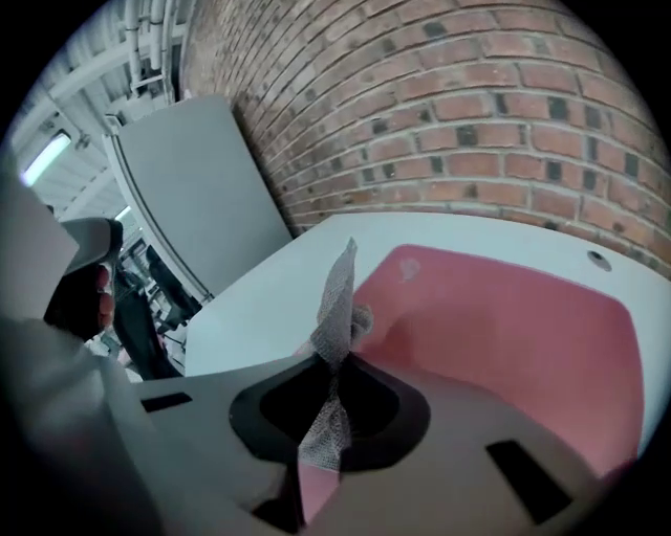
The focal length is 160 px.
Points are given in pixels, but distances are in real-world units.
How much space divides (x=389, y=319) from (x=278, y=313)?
176 mm

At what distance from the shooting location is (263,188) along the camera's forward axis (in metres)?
0.654

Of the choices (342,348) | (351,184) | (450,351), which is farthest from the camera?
(351,184)

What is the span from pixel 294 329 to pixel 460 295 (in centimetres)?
21.7

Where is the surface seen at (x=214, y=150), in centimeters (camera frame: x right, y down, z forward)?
(-49.8, -50.6, 45.4)

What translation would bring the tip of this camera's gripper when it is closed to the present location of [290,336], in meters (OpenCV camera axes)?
(-0.054, 0.034, 0.096)

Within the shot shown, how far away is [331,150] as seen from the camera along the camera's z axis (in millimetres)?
411

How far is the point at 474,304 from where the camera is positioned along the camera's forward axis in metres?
0.139

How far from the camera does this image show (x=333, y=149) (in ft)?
1.329

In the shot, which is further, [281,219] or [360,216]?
[281,219]

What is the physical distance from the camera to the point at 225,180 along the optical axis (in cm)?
52.8

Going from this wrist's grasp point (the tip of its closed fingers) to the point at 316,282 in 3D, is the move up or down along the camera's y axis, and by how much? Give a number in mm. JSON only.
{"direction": "up", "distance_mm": 37}

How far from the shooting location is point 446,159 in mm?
251

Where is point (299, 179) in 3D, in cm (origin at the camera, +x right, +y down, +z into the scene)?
(-15.0, -38.7, 58.9)

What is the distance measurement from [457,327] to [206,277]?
0.794m

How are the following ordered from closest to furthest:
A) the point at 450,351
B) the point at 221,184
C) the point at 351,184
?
the point at 450,351 → the point at 351,184 → the point at 221,184

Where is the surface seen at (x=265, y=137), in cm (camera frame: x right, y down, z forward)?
(-30.3, -58.9, 52.8)

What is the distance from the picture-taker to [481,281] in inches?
6.07

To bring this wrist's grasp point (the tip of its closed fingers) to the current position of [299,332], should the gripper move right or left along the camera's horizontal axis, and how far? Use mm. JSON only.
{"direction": "left", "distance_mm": 42}

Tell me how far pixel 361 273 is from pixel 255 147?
2.793ft

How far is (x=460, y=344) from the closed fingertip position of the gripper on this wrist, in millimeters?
124

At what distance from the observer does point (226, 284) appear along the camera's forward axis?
0.630m

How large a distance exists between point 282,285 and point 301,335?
144 mm

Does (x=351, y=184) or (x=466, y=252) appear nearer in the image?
(x=466, y=252)

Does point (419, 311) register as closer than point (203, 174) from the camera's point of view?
Yes

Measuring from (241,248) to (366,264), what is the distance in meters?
0.617

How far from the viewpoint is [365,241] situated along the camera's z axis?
33.7 cm
